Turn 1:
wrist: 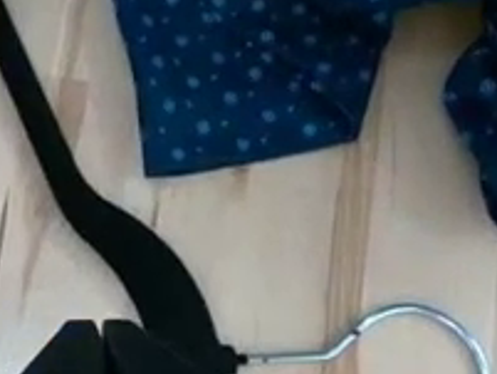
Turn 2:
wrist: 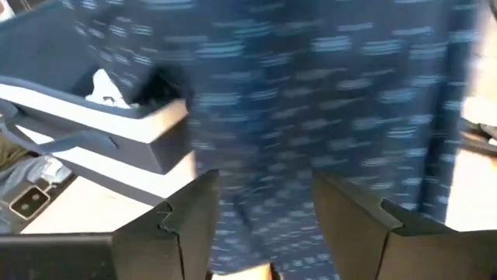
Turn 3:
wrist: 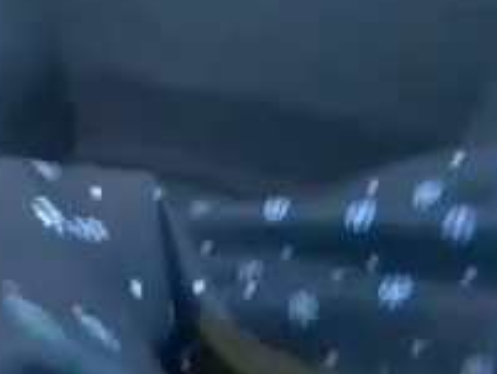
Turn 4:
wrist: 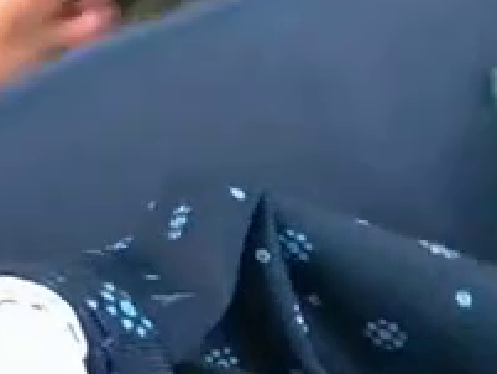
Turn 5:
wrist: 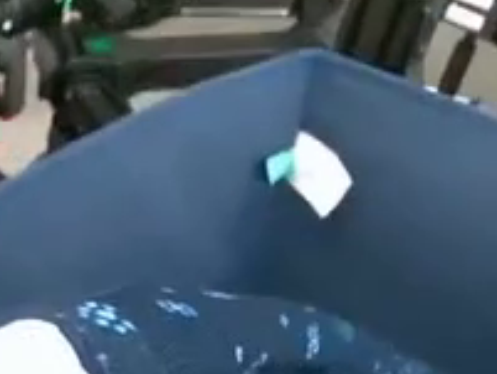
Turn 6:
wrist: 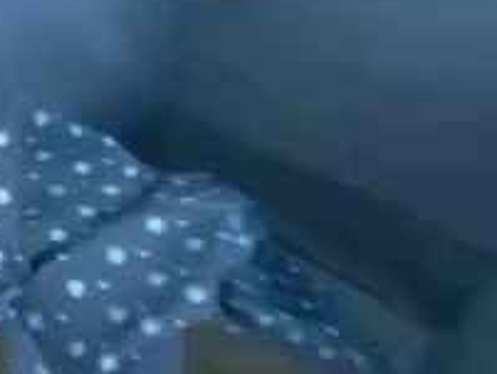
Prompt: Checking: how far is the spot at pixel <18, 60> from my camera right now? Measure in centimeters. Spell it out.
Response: Thirty-six centimetres.

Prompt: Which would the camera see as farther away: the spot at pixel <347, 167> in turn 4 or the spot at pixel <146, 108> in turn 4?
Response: The spot at pixel <347, 167> in turn 4.

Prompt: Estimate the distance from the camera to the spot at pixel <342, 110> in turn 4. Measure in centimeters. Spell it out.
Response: Thirty-one centimetres.

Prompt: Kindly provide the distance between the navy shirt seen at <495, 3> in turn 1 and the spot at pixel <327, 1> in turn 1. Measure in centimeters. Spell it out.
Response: Five centimetres.

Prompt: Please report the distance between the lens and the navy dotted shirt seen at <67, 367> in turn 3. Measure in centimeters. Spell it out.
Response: Eight centimetres.

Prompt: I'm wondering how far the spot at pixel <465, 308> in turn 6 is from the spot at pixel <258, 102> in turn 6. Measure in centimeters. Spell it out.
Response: Seventeen centimetres.

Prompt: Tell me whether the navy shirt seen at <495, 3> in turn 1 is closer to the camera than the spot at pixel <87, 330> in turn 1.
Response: No.

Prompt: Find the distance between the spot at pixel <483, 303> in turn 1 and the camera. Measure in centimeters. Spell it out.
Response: Thirty centimetres.

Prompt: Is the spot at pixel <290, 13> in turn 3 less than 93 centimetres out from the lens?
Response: Yes.

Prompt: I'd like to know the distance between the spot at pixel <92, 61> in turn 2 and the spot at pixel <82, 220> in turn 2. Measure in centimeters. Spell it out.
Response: Twenty-seven centimetres.

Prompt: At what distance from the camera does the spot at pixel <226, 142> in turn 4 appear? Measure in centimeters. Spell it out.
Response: Twenty-seven centimetres.

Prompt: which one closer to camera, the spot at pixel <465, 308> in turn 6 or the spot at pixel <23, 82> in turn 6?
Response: The spot at pixel <23, 82> in turn 6.

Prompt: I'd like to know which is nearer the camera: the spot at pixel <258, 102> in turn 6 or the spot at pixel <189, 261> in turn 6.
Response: The spot at pixel <189, 261> in turn 6.

